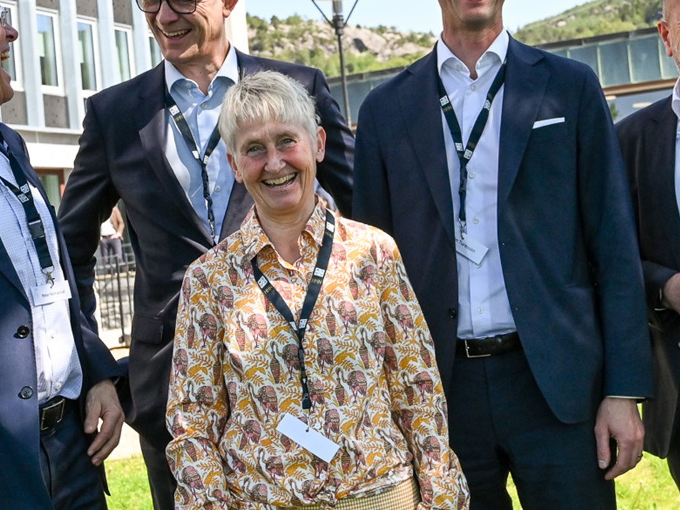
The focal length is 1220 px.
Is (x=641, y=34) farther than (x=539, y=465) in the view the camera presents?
Yes

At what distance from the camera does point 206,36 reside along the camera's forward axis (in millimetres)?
3931

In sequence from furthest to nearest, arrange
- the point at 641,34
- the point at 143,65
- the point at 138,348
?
the point at 143,65, the point at 641,34, the point at 138,348

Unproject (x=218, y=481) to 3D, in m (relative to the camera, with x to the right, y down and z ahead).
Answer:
(-0.29, 0.55, 3.01)

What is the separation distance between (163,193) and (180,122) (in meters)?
0.24

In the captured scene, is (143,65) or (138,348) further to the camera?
(143,65)

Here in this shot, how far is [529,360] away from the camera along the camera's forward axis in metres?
3.35

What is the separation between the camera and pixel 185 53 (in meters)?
3.94

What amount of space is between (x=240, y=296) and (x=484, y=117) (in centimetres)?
97

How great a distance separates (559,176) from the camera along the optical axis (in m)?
3.49

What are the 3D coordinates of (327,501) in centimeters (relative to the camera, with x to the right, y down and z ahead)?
(-3, 60, 302)

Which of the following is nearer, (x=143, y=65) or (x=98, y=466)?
(x=98, y=466)

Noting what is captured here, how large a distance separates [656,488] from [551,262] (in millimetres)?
4070

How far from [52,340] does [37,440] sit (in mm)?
309

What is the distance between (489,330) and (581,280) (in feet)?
1.00

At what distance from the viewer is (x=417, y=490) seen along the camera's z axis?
3.15 metres

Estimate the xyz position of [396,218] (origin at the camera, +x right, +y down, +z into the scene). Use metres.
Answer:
(0.17, -0.11, 3.63)

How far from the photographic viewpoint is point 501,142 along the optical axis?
351 cm

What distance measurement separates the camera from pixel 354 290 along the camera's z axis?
3.12 m

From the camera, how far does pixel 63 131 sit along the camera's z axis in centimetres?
3259

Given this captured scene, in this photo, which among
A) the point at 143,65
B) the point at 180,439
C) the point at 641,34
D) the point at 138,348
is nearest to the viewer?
the point at 180,439

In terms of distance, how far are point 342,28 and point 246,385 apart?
69.5 ft

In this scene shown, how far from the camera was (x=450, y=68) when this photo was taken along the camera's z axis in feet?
12.2
